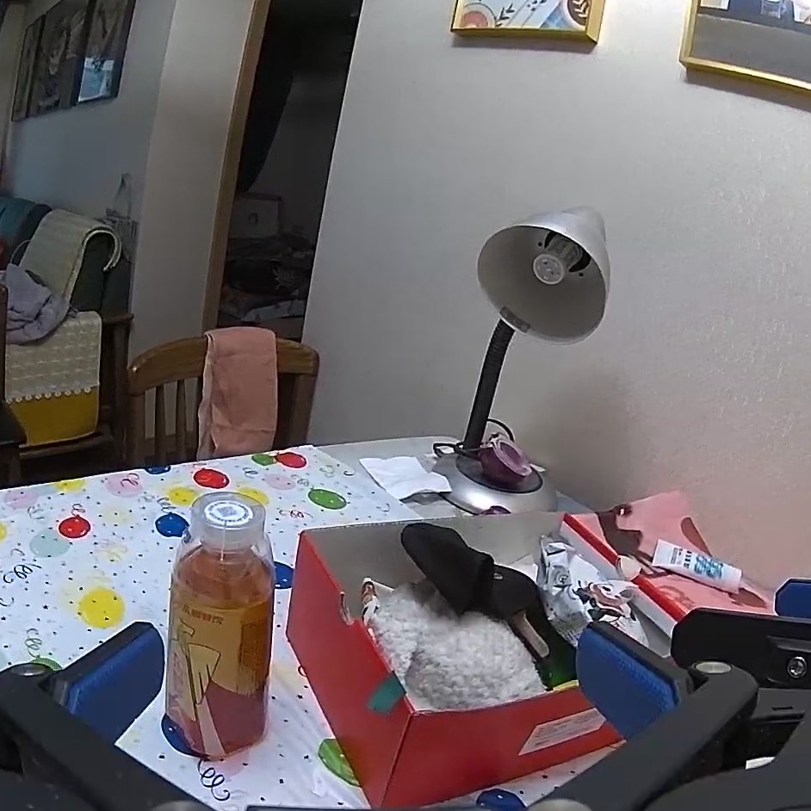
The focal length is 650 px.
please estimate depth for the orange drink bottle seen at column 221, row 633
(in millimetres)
372 millimetres
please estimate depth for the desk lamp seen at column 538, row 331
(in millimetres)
683 millimetres
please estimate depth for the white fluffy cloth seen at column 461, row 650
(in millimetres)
434 millimetres
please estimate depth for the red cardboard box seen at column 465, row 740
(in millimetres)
379 millimetres
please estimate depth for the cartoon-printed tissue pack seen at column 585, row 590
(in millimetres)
483 millimetres
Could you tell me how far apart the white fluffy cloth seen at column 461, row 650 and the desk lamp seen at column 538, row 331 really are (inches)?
15.5 inches
